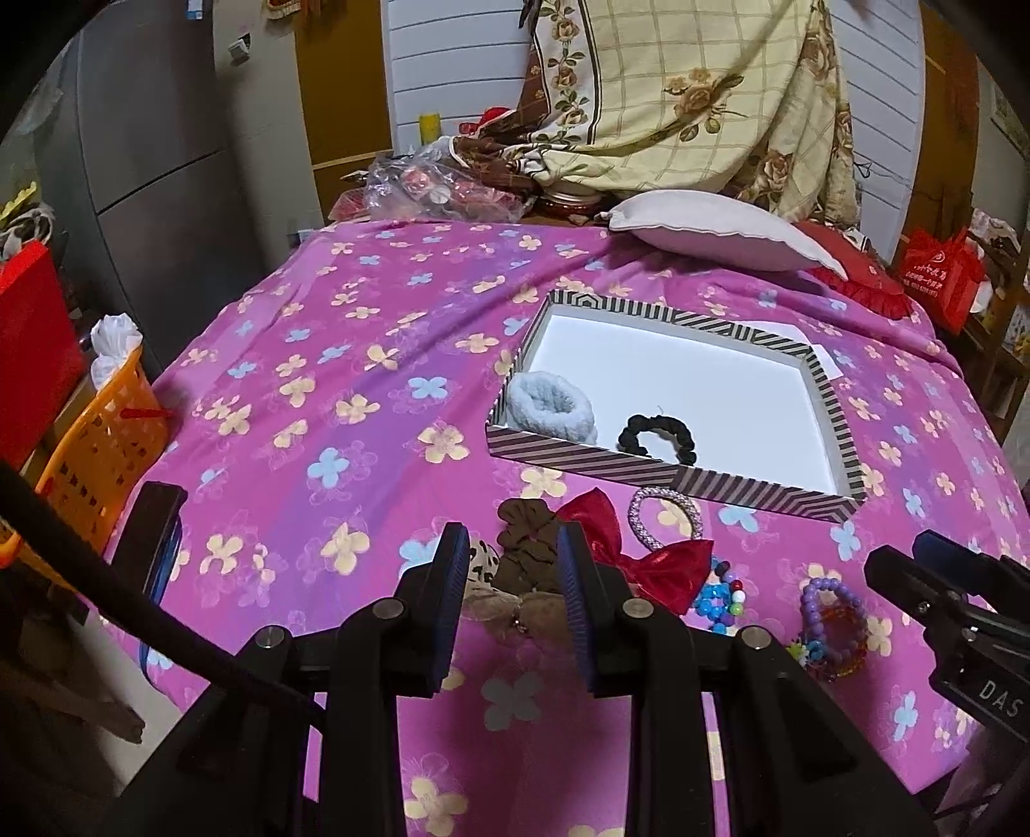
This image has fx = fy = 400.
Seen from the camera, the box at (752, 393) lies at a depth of 36.8 centimeters.
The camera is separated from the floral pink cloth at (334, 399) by 36.6 centimeters.
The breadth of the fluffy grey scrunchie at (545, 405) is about 6.9 centimeters.
